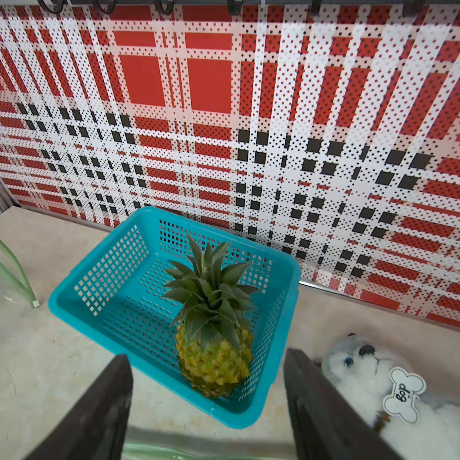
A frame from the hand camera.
Operator: In pixel coordinates with the origin at the top-left and y increasing downward, which has the smaller y value: the plush dog at [452, 433] or the pineapple at [214, 334]?
Robot: The pineapple.
Operator: Which way would you flick the pineapple at [214, 334], right or left from the camera's view, to shrink its gap to the plush dog at [452, 433]?
Robot: Right.
Operator: If the plush dog at [452, 433] and the pineapple at [214, 334] got mixed up and traded places, where would the pineapple at [214, 334] sit relative to the plush dog at [452, 433] afterward, right or left?
Robot: Right.
